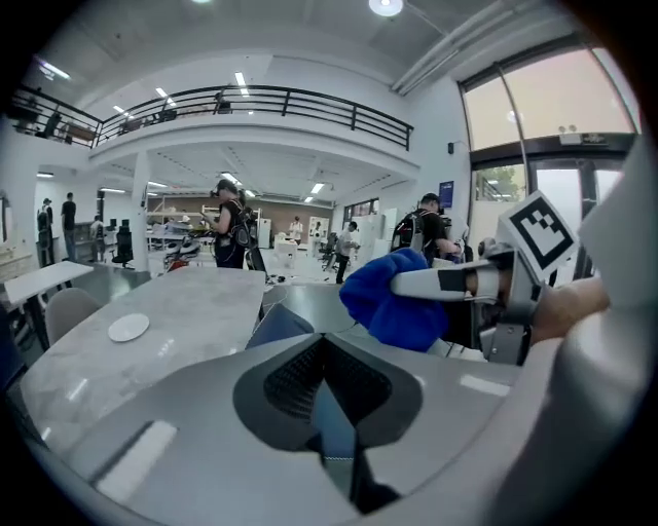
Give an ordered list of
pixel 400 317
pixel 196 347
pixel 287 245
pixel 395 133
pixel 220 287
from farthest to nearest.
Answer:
pixel 287 245
pixel 395 133
pixel 220 287
pixel 196 347
pixel 400 317

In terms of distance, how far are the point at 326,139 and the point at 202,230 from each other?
250.0 cm

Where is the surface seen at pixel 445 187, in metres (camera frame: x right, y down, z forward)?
(1.978, -1.212, 2.021)

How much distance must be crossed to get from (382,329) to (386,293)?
0.036m

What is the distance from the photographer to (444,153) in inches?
76.11

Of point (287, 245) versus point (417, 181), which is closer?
point (417, 181)

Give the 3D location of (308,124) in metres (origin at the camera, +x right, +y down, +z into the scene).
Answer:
(-0.255, -2.132, 1.943)

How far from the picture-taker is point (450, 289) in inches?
4.38

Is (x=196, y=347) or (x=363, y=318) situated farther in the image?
(x=196, y=347)

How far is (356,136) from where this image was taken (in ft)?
7.007

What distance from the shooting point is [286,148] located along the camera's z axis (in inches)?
84.43

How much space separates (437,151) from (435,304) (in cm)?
336.5

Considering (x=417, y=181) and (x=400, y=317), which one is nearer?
(x=400, y=317)

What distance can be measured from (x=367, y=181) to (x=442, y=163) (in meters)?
2.215

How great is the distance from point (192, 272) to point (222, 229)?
62.1cm

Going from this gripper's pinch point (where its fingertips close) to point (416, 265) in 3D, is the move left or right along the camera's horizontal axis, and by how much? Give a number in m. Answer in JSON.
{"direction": "right", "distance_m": 0.088}

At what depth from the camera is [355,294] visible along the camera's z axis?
6.04 inches

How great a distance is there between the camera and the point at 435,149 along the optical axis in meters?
2.094

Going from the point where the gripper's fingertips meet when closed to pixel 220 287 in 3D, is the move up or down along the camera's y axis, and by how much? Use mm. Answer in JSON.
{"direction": "down", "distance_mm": 79}

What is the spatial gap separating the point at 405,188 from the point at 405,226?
6.983 feet

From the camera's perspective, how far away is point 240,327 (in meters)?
0.445

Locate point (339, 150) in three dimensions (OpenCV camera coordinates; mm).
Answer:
(237, -1821, 2217)

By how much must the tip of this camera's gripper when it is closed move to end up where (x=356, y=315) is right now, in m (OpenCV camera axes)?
(0.026, 0.008, 0.054)

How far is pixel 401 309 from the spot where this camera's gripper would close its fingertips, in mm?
73

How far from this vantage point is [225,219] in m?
1.262

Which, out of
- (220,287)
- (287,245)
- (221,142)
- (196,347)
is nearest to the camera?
(196,347)

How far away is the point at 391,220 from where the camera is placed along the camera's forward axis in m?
2.953
